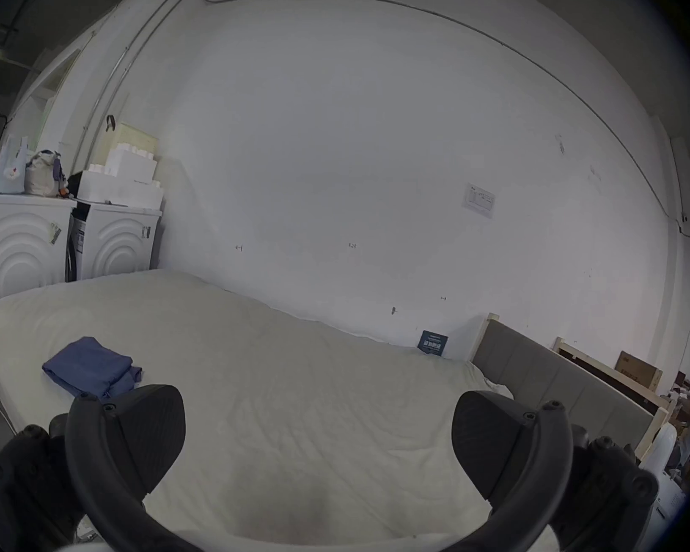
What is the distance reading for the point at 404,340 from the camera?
137.5 centimetres

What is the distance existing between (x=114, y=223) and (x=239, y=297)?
824mm

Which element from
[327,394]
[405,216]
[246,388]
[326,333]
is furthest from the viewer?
[405,216]

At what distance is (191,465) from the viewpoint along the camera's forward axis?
0.27 meters

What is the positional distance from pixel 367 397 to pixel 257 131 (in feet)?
5.00

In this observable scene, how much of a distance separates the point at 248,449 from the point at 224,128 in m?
1.69

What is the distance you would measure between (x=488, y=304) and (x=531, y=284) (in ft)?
1.30

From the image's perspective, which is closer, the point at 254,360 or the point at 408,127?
the point at 254,360

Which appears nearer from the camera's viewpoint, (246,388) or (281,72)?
(246,388)

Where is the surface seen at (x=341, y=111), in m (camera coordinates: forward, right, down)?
(1.235, 0.001, -0.999)

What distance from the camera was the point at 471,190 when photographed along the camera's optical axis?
4.222 ft

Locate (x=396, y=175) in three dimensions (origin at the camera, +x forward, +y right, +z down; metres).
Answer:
(1.281, 0.303, -0.573)

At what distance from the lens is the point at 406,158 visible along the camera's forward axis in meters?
1.27

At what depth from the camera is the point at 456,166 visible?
1.27 m

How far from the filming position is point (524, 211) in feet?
4.26

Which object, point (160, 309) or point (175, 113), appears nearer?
point (160, 309)

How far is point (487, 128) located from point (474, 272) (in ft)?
3.20

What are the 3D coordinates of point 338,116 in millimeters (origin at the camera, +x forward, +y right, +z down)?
(1240, -18, -958)

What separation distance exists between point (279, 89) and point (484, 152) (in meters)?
1.37

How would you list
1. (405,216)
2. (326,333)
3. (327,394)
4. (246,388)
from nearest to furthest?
1. (246,388)
2. (327,394)
3. (326,333)
4. (405,216)

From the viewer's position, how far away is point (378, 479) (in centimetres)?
38.8

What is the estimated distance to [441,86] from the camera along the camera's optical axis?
1.20 m

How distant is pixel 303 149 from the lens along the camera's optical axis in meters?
1.26
